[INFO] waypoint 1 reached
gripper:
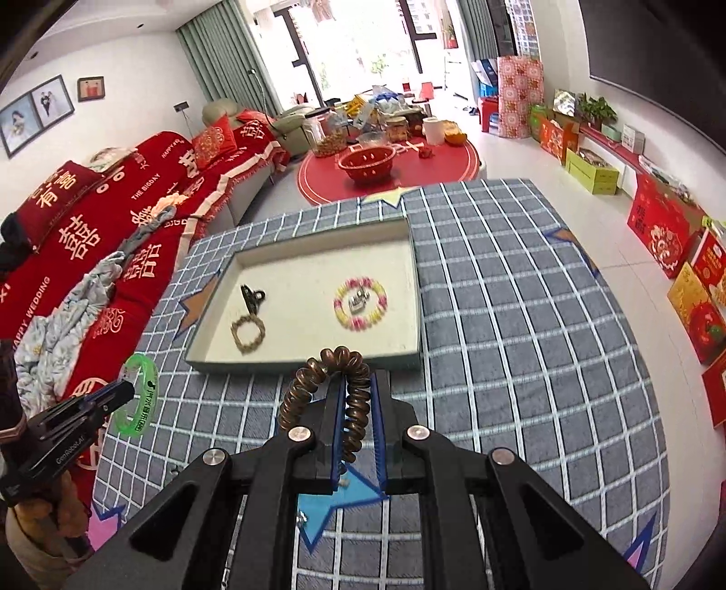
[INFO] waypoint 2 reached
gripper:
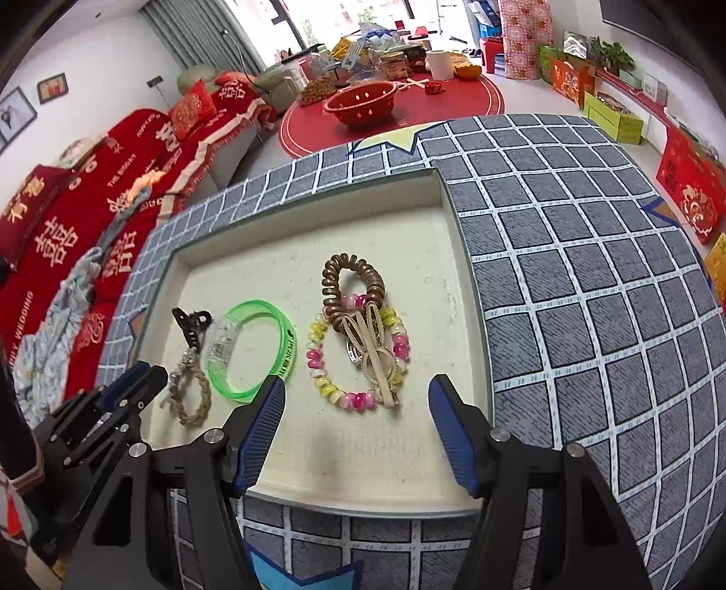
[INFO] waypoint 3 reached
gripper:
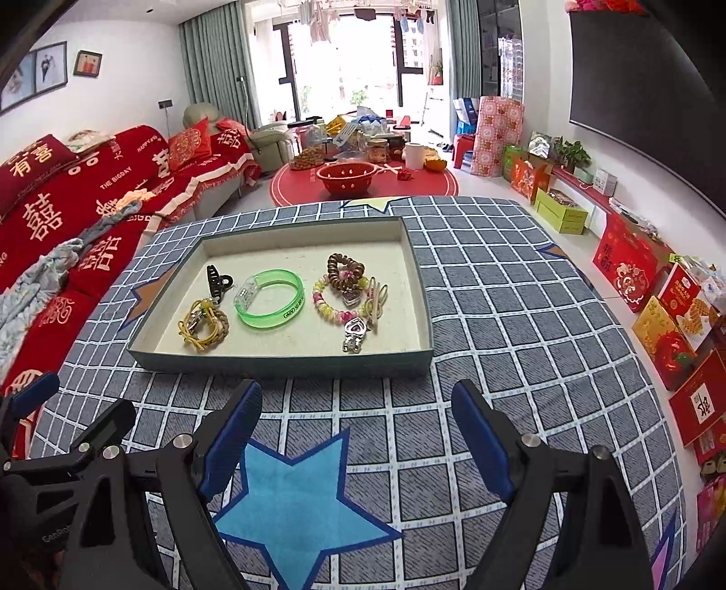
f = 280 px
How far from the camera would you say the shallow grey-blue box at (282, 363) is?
It's about 20.2 centimeters away.
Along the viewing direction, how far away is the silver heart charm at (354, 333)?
I'd estimate 24.3 centimeters.
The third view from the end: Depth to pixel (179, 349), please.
I'd estimate 37.7 centimeters.
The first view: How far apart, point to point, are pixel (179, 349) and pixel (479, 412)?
My estimate is 42.1 centimeters.
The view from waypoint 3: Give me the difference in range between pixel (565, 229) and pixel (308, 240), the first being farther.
102.5 centimeters behind.
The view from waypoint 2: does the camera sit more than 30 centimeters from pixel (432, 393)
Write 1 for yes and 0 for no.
0
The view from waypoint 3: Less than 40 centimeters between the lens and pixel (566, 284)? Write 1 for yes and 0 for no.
1
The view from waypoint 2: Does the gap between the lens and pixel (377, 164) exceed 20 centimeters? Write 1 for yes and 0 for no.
1
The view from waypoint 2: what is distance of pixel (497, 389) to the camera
13.4 centimeters or so.
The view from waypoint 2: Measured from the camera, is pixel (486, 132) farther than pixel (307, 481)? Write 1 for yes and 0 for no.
1
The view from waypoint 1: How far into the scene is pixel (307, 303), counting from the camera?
Roughly 35.3 centimeters.
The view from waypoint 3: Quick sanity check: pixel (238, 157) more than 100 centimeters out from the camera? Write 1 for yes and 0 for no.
1
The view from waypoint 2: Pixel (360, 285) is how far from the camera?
Depth: 19.3 centimeters.
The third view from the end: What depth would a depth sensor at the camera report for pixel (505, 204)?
About 38.6 centimeters.
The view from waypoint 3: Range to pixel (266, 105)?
Roughly 287.1 centimeters.
